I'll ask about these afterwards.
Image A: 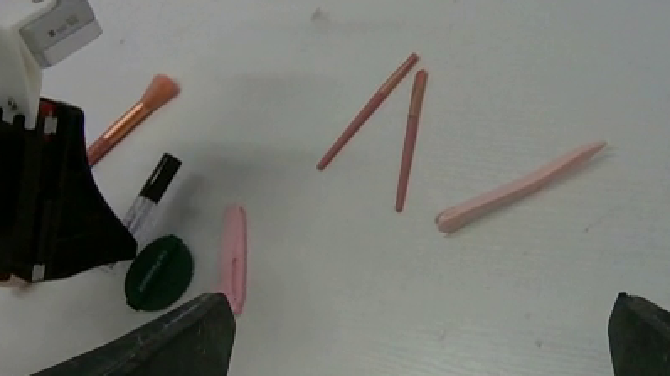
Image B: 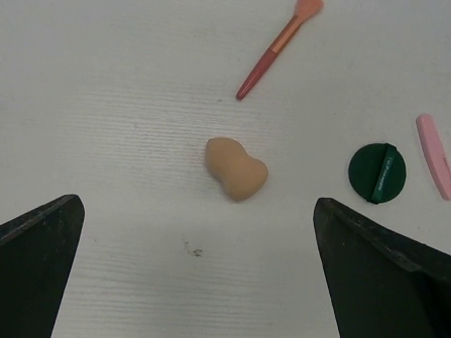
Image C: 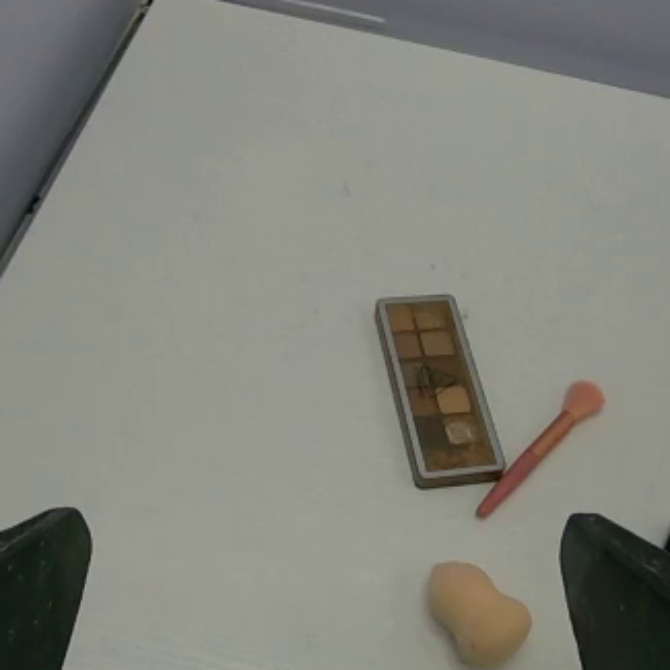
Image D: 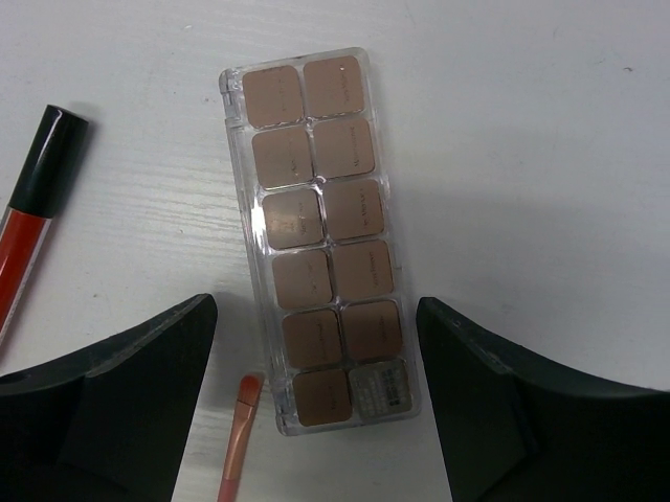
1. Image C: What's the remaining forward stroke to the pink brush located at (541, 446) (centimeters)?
20.7 cm
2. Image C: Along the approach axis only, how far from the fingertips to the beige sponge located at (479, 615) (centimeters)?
9.5 cm
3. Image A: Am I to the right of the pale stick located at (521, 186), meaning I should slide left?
no
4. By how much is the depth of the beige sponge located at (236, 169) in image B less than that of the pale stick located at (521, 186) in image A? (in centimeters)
7.4 cm
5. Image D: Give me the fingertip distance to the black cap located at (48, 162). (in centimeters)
10.5 cm
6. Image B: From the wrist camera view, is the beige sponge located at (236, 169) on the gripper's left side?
no
